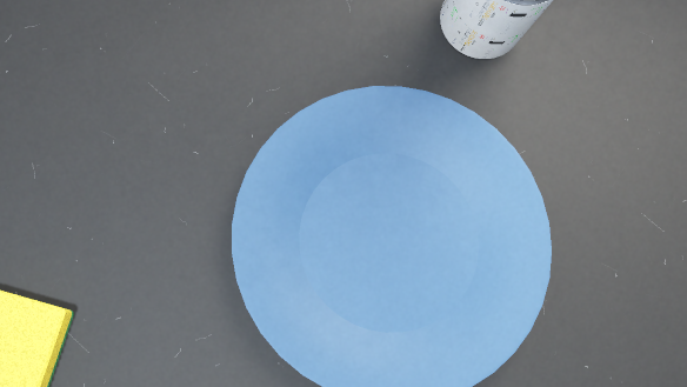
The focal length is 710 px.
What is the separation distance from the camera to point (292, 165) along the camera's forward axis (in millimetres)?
587

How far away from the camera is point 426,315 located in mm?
582

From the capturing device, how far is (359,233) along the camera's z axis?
23.21 inches

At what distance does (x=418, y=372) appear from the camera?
56.2 cm

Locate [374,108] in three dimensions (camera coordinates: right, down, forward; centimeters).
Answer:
(2.6, -7.1, 60.3)

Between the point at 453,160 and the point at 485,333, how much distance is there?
144 millimetres

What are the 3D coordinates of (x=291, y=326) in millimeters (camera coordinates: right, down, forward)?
(-41, 104, 557)

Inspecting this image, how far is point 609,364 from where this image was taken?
595mm

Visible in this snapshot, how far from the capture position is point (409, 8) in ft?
2.110

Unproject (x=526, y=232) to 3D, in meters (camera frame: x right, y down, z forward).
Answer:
(0.149, 0.032, 0.595)

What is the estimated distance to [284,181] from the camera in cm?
58.4

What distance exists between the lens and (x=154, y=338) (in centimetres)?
55.6

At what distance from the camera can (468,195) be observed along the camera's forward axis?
1.990 ft

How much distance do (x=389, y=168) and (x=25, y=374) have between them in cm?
32.9
